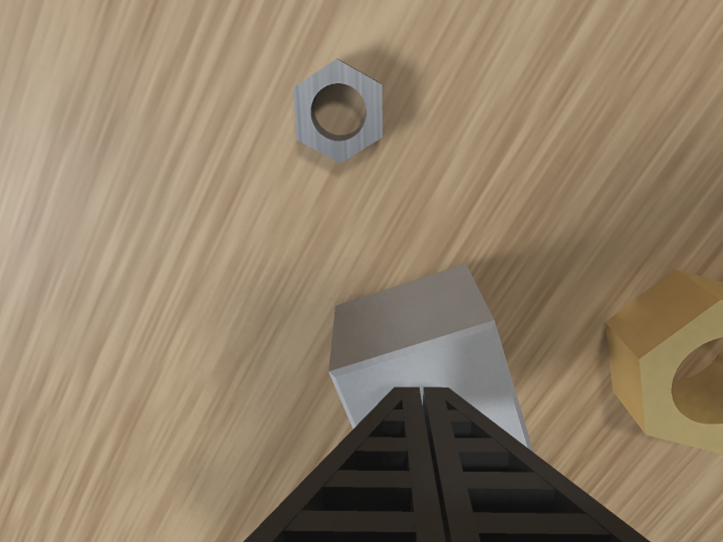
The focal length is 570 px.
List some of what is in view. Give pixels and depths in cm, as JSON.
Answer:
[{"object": "cube", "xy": [424, 348], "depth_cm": 11.7}, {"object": "nut", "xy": [324, 138], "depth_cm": 12.7}]

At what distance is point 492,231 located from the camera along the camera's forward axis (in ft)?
0.48

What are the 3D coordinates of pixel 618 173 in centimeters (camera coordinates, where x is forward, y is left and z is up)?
(14.0, -6.3, 2.4)

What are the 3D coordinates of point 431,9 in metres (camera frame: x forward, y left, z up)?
(0.127, -0.016, 0.058)

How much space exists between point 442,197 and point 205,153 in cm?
5.9

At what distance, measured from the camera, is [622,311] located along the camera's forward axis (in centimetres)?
15.2

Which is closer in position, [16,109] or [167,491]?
[16,109]

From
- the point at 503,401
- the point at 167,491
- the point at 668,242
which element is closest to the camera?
the point at 503,401

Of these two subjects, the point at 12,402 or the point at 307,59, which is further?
the point at 12,402

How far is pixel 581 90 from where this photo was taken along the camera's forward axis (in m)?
0.13

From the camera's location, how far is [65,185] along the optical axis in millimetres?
141

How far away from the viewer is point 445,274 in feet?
0.48

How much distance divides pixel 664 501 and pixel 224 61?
179 millimetres

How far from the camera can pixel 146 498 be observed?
17.5 centimetres

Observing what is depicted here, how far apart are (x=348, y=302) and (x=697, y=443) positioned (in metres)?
0.10

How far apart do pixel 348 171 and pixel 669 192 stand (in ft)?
0.26

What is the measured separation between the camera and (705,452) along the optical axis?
0.17 m

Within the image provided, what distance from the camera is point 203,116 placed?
0.444 feet
